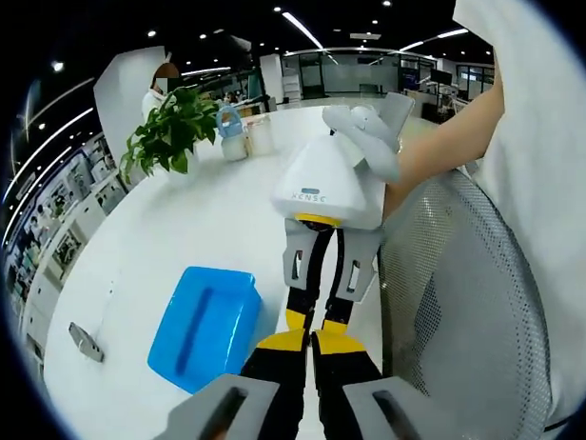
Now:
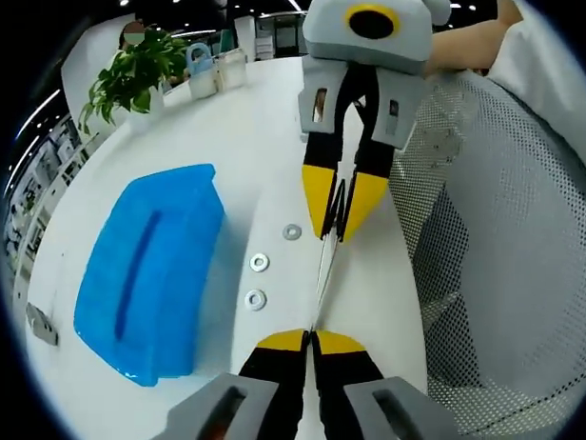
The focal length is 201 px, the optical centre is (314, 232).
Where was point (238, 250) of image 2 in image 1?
[270, 328]
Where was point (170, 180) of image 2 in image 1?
[221, 275]
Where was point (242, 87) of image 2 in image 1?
[270, 155]
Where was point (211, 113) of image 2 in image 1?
[244, 186]
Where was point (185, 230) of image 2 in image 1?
[239, 321]
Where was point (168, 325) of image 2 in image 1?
[229, 372]
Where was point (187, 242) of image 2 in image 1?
[240, 327]
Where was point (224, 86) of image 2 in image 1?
[254, 152]
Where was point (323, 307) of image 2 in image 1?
hidden
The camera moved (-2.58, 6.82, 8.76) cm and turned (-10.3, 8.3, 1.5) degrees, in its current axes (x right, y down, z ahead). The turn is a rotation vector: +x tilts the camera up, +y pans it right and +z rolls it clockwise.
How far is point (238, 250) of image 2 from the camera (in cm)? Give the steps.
Match in image 1: (270, 328)
Lens distortion: too large to triangulate
Depth by eye: about 15.8 cm
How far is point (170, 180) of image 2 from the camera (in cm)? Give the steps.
Match in image 1: (221, 275)
Lens distortion: too large to triangulate
Depth by eye: about 15.0 cm
